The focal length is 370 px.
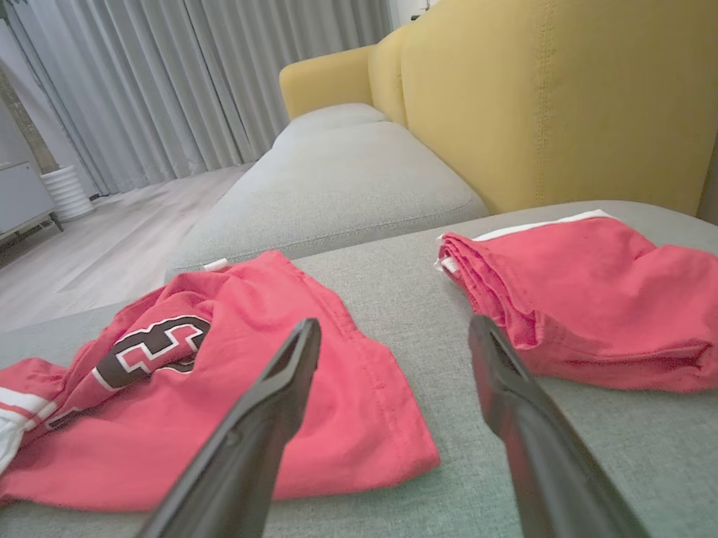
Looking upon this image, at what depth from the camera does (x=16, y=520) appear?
0.606 feet

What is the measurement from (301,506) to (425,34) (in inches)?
43.41

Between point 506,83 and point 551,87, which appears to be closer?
point 551,87

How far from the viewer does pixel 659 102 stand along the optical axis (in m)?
0.474

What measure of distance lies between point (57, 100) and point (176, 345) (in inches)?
159.76

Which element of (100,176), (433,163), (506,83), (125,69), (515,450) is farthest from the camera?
(100,176)

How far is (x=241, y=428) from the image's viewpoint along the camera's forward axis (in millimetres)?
71

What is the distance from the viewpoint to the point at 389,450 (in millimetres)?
158

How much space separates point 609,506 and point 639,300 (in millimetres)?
185

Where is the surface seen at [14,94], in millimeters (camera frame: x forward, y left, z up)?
(2678, 2342, 1188)

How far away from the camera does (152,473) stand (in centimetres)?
18.3

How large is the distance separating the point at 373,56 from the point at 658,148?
2016mm

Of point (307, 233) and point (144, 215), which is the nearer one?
point (307, 233)

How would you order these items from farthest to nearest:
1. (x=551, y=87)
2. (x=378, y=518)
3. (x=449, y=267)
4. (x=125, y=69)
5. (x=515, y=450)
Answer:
(x=125, y=69), (x=551, y=87), (x=449, y=267), (x=378, y=518), (x=515, y=450)

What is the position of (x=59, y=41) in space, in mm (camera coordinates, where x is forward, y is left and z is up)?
(3076, 2327, 1771)

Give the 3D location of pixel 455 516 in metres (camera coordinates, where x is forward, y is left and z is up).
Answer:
(0.143, -0.040, -0.104)

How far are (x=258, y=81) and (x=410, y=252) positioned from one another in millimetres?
3434

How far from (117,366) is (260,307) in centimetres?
9.9

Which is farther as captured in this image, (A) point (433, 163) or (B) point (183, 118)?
(B) point (183, 118)

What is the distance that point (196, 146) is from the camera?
11.461 ft

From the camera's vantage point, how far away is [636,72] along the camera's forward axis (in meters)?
0.456

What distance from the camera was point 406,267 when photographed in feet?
1.110

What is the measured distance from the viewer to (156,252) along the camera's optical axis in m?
1.779
